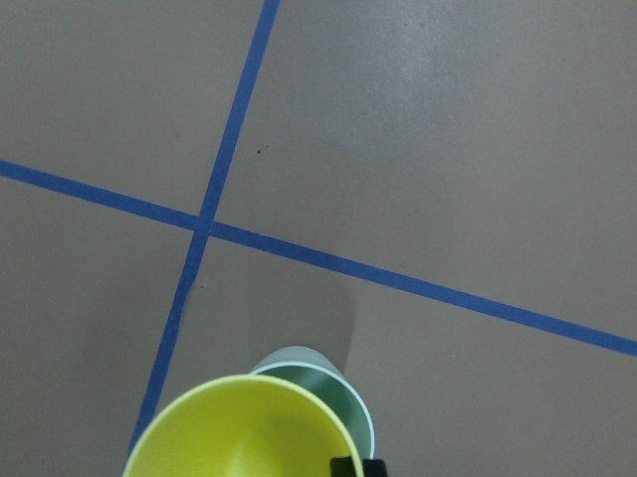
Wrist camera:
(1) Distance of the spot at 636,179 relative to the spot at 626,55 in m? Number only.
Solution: 0.086
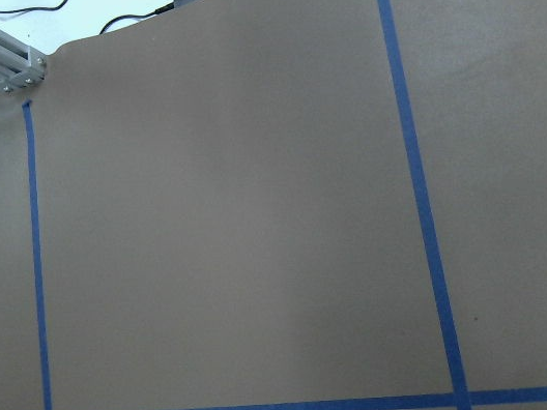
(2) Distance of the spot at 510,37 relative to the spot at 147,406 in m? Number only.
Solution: 0.446
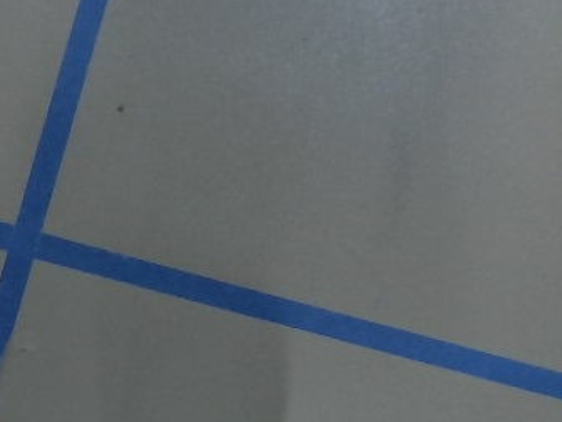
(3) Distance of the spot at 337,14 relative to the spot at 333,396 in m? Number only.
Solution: 0.146
